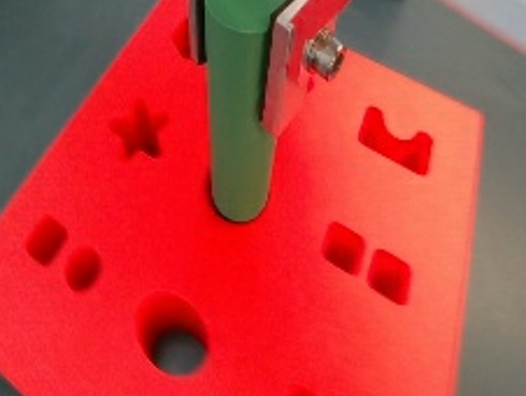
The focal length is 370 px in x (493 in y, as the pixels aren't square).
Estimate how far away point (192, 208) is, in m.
0.200
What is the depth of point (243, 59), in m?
0.124
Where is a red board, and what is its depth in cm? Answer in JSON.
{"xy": [340, 306], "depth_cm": 17.7}
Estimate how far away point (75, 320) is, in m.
0.173
